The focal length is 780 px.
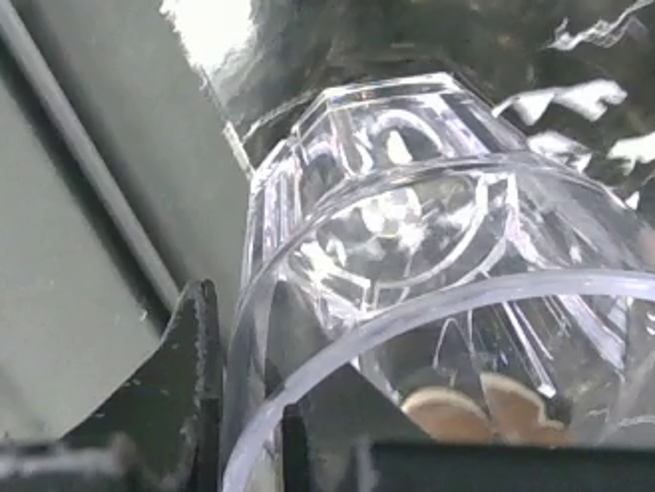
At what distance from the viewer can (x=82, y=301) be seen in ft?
0.683

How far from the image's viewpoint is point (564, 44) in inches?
6.72

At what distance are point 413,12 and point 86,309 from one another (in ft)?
0.380

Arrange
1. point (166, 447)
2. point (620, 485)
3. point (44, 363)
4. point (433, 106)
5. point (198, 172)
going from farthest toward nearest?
point (44, 363) → point (198, 172) → point (433, 106) → point (166, 447) → point (620, 485)

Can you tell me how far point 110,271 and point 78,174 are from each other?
0.028m

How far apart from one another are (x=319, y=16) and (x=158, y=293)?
89mm

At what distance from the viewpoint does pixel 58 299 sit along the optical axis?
0.208m

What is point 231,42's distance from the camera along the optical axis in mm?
172

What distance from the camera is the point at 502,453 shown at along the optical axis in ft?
0.115

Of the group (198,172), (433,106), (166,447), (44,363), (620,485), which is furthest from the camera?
(44,363)

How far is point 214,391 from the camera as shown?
10.2cm

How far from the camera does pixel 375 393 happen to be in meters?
0.093

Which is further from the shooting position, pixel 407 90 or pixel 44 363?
pixel 44 363

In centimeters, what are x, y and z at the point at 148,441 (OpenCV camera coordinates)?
(-1.8, 1.9, 7.6)

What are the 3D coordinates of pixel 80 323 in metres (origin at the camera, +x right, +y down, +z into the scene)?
(-0.068, 0.021, 0.212)

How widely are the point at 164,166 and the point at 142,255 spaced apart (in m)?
0.028

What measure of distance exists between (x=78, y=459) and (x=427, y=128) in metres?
0.129

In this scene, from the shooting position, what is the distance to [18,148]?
7.29 inches

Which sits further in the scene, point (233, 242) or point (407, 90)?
point (233, 242)

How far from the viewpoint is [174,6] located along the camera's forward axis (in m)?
0.168

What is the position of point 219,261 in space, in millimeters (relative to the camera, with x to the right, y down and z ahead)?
(-29, 4, 206)

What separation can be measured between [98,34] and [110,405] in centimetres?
11.3

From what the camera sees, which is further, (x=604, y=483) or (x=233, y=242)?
(x=233, y=242)
